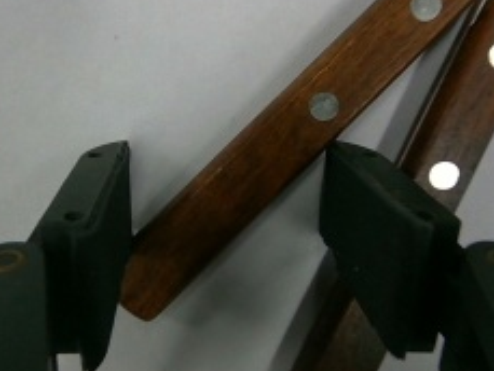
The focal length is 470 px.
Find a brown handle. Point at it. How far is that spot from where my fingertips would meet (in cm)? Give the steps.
Where the fingertips would meet: pixel (231, 176), depth ≈ 11.4 cm
Brown handle: pixel (277, 147), depth ≈ 10.0 cm
Forward = object depth − fingertip depth = 10.0 − 11.4 = -1.4 cm
Right of the fingertips ≈ 0.9 cm
Down from the fingertips ≈ -0.7 cm
Total distance = √(forward² + right² + down²) = √((-1.4)² + 0.9² + (-0.7)²) = 1.8 cm
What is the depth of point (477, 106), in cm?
9.7
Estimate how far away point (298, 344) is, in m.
0.114
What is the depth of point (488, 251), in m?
0.063
